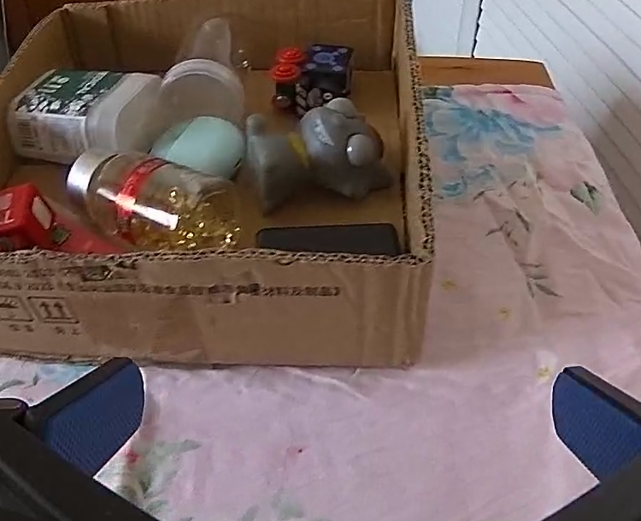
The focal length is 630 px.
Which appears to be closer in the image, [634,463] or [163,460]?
[634,463]

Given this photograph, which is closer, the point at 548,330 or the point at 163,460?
the point at 163,460

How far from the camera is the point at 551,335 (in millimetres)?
298

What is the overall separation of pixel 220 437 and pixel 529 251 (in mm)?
189

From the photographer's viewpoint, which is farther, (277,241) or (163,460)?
(277,241)

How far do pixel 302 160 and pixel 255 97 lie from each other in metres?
0.117

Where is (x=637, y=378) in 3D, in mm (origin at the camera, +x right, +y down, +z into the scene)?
(149, 58, 274)

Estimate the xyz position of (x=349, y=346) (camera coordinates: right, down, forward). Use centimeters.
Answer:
(1.2, 3.7, 27.3)

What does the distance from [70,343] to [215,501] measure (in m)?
0.100

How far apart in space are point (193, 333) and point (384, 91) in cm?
22.7

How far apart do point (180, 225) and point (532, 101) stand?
0.282 m

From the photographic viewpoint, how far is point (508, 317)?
308 mm

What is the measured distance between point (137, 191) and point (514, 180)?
0.725ft

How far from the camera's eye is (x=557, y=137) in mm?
403

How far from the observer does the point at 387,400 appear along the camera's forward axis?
11.06 inches

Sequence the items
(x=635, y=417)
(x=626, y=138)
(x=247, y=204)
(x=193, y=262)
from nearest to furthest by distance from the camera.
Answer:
(x=635, y=417) → (x=193, y=262) → (x=247, y=204) → (x=626, y=138)

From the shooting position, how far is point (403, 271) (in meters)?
0.236

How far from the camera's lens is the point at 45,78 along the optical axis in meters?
0.361

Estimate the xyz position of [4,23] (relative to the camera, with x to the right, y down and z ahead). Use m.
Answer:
(-0.584, -0.422, 1.011)

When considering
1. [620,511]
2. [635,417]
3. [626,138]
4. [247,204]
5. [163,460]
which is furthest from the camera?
[626,138]

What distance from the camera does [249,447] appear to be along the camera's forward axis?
0.880 feet

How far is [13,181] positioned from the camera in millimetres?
357

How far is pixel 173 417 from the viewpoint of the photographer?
0.277m
